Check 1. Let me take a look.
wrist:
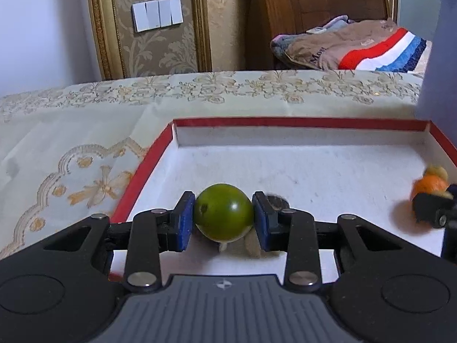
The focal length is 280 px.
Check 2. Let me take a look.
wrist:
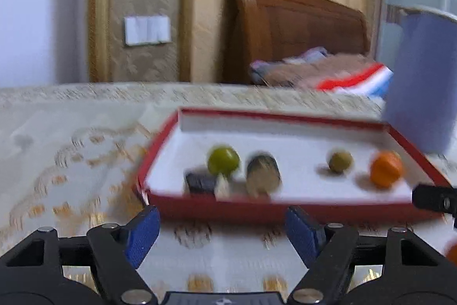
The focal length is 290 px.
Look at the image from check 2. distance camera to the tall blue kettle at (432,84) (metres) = 0.373
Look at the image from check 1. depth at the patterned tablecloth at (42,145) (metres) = 0.342
